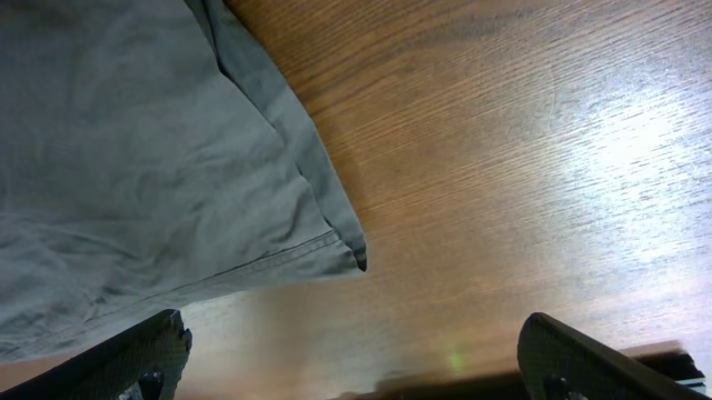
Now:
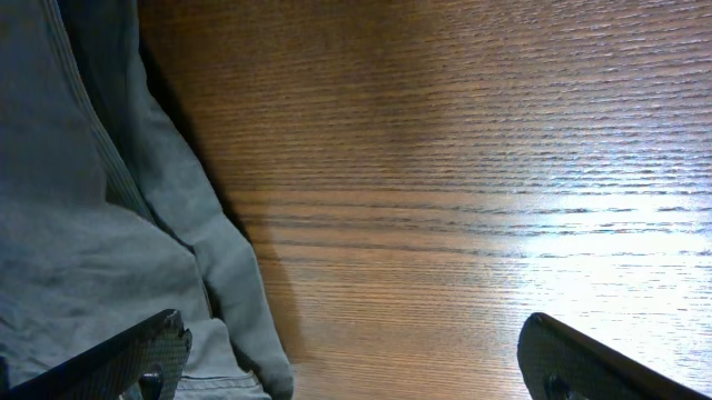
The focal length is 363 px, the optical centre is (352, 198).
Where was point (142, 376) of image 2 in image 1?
on the gripper
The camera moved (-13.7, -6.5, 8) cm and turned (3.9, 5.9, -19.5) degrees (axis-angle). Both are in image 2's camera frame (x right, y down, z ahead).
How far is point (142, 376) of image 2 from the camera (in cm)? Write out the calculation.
In image 1: it moves with the camera, so can't triangulate
Depth by eye ~ 7.6 cm
